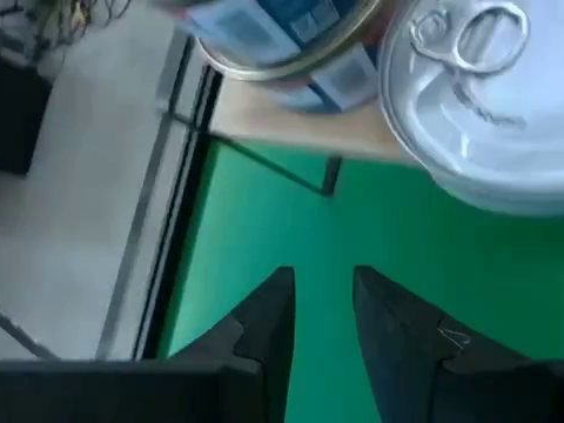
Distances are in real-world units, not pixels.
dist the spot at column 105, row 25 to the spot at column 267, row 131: 235.2 cm
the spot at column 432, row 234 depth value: 27.1 cm
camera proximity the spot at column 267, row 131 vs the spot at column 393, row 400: the spot at column 393, row 400
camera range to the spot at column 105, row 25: 209.5 cm
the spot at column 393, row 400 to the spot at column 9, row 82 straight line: 268.7 cm
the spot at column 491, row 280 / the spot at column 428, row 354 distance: 22.1 cm
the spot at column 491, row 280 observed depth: 24.7 cm
